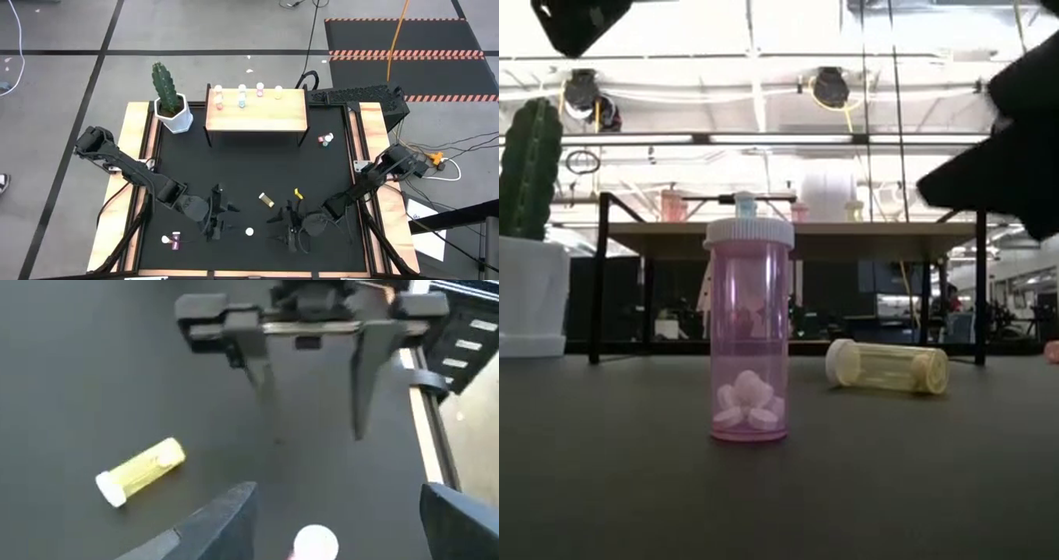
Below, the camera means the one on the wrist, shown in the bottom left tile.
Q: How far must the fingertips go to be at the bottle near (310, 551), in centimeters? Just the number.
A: 12.8
